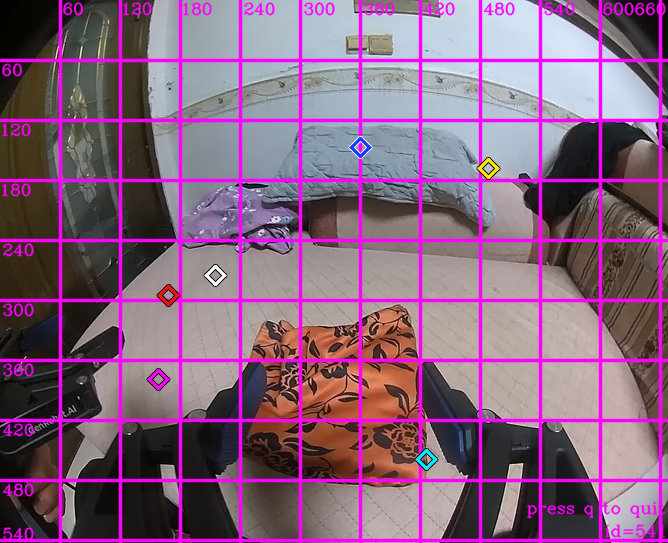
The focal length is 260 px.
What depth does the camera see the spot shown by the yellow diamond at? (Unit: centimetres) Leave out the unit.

79.8

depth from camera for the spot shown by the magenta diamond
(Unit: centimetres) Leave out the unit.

35.8

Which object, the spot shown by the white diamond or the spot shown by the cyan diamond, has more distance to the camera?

spot shown by the white diamond

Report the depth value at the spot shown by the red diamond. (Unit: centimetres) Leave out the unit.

56.9

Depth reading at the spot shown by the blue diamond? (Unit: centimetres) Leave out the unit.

67.4

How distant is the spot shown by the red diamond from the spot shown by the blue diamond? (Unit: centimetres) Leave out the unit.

68.1

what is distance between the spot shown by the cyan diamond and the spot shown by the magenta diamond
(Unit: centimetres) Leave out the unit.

43.8

